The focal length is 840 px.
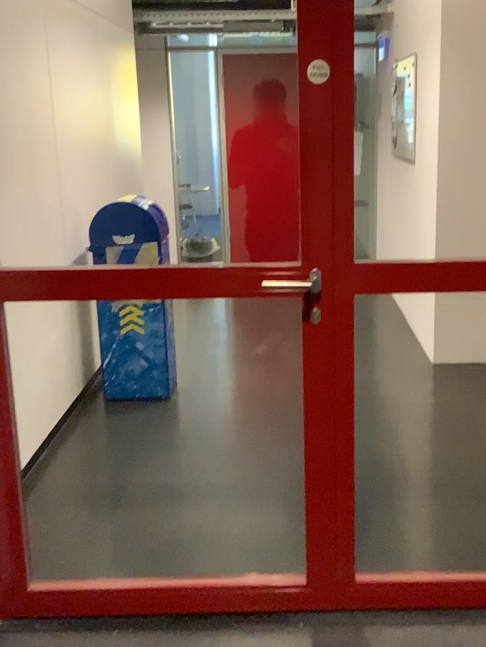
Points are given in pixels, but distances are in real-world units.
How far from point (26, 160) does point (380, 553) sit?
2.22 m

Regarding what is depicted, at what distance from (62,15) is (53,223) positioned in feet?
3.50

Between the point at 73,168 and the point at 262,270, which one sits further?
the point at 73,168

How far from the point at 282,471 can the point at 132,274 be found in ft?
5.34

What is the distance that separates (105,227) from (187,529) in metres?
1.85

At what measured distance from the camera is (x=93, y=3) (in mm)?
4933

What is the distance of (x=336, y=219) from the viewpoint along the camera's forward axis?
231 cm

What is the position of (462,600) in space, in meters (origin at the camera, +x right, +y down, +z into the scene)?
(0.68, 0.86, 2.56)

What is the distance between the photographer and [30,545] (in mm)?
3034

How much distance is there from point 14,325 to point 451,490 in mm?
1949

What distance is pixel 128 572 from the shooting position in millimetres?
2846

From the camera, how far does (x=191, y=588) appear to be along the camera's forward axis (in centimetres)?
266

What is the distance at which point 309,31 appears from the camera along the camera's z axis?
2.18 meters

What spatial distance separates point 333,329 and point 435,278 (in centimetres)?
33

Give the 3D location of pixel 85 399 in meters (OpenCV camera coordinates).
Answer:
(-0.84, 0.41, 4.55)

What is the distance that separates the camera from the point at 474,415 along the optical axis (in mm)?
4274

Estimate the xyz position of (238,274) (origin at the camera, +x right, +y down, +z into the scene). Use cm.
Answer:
(-1, -14, 241)

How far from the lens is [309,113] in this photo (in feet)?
7.28

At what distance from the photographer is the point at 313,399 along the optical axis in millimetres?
2431
